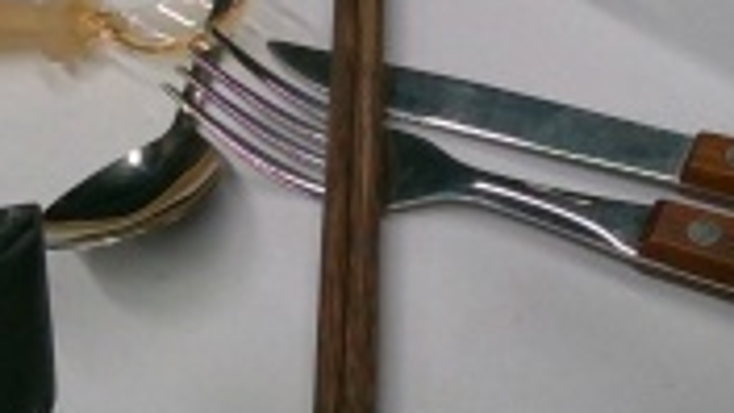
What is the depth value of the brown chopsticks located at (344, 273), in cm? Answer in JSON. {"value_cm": 17.5}
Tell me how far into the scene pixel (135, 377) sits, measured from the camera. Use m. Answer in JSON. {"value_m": 0.173}
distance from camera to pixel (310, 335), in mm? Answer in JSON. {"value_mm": 173}
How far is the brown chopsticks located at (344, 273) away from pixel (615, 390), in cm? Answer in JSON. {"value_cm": 5.4}
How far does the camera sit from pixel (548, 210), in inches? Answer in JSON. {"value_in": 7.0}
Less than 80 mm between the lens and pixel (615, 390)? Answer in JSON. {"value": false}
